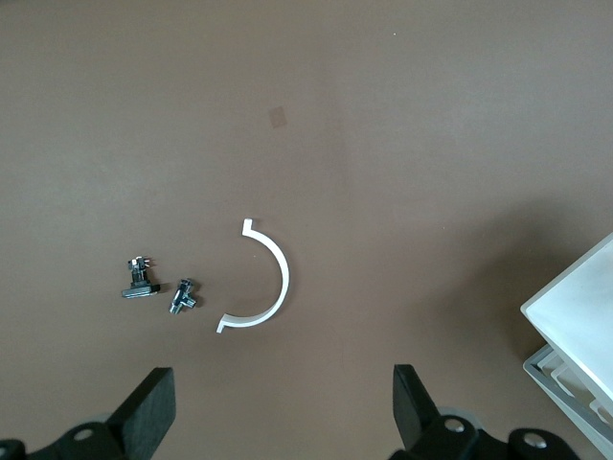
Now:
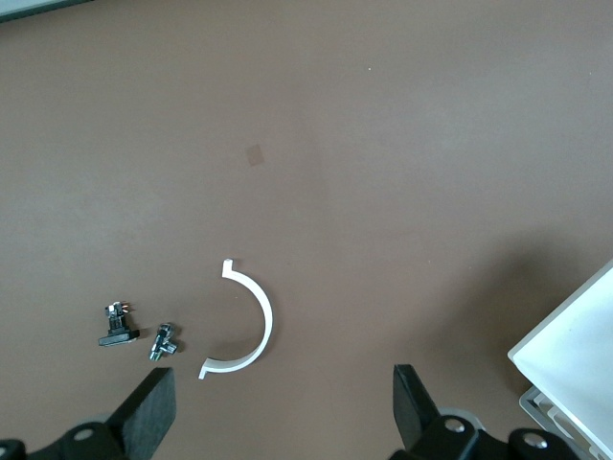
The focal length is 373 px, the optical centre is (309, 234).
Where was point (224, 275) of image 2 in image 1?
[244, 233]
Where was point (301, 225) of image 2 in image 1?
[320, 187]
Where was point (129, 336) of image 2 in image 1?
[151, 290]
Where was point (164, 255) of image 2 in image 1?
[186, 212]
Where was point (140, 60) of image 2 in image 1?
[166, 17]
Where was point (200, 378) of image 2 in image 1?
[218, 331]
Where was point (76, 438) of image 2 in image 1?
on the gripper
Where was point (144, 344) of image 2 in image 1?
[164, 298]
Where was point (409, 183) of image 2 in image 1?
[428, 149]
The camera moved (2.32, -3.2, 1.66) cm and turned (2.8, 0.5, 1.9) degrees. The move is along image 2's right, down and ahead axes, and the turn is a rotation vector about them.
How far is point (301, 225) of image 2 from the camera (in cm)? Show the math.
Same point in image 1: (320, 187)
Lens distortion: small
With the camera's turn undone = (320, 187) rotated by (-2.8, -0.5, -1.9) degrees = (315, 205)
Disparity in y = 205 - 225 = -20 px
Pixels from centre = 205 - 234 = -29 px
Depth = (focal length * move down - pixels from centre * move ahead) / disparity = (373 * (-3.2) - (-29) * 1.66) / (-20) = (-1193.6 - (-48.14)) / (-20) = -1145.46 / (-20) = 57.3 cm
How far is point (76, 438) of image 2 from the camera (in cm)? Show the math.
Same point in image 1: it moves with the camera, so can't triangulate
Depth by eye ~ 10.0 cm
